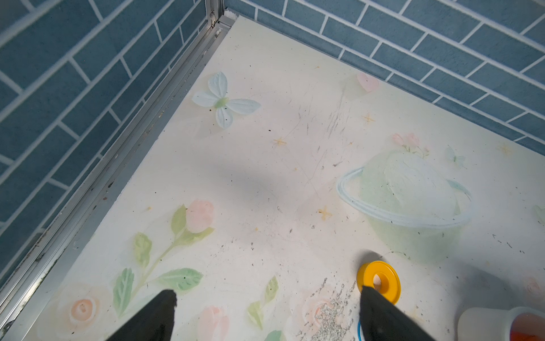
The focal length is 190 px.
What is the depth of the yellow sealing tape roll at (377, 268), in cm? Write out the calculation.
Physical size ≈ 6.1 cm
Opposite edges: (358, 271), (400, 287)
Size in the image = √((400 - 358)² + (287 - 271)²) = 45 px
Depth = focal length · physical size / size in the image = 190 · 6.1 / 45 = 25.8 cm
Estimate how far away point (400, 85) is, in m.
0.457
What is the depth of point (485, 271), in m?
0.321
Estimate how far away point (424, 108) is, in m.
0.424
